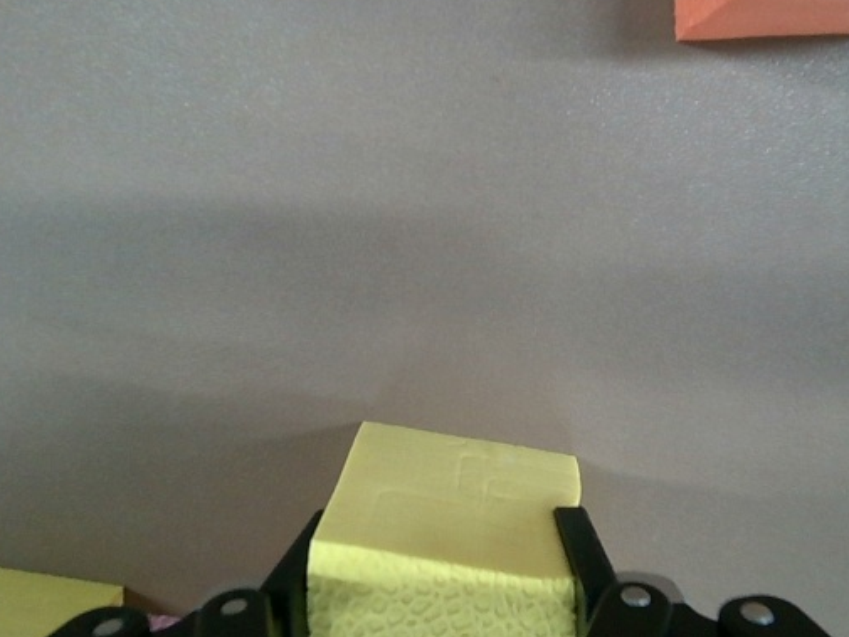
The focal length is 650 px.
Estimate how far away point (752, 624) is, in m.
0.103
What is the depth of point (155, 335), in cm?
17.8
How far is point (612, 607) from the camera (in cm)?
11.1
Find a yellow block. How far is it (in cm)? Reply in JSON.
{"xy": [442, 587], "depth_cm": 12.2}
